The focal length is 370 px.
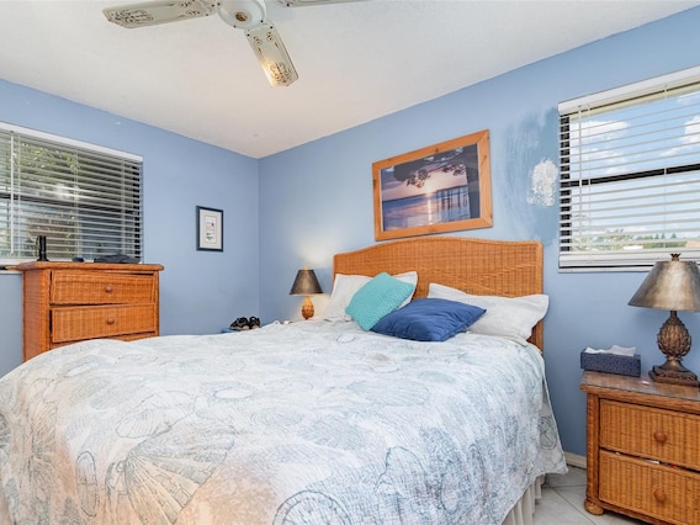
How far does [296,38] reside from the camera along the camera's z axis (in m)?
2.11

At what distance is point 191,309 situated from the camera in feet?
11.6

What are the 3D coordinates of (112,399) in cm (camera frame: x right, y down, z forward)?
(-67, 39, 101)

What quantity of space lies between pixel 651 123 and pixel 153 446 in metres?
2.74

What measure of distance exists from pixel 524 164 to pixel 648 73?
29.3 inches

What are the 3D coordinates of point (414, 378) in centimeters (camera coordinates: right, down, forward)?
(21, 39, 125)

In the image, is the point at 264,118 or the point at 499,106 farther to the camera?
the point at 264,118

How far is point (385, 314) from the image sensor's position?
2.39 meters

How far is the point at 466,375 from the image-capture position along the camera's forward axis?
4.42 feet

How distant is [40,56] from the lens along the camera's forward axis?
86.8 inches

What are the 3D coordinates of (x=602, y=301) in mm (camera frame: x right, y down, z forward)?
(1451, 225, 2197)

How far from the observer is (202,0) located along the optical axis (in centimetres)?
146

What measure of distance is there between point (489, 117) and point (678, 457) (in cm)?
215

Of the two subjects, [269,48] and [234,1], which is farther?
[269,48]

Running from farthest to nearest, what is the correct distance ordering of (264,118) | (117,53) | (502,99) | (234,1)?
(264,118) > (502,99) > (117,53) > (234,1)

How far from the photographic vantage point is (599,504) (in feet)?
5.77

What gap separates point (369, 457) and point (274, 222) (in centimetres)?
354

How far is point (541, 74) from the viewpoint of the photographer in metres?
2.45

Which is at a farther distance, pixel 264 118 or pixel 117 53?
pixel 264 118

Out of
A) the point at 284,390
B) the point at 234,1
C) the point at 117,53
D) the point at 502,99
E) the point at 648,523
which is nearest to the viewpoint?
the point at 284,390

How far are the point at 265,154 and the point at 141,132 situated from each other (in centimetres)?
128

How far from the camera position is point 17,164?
8.36ft

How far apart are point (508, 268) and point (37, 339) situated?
3.03 m
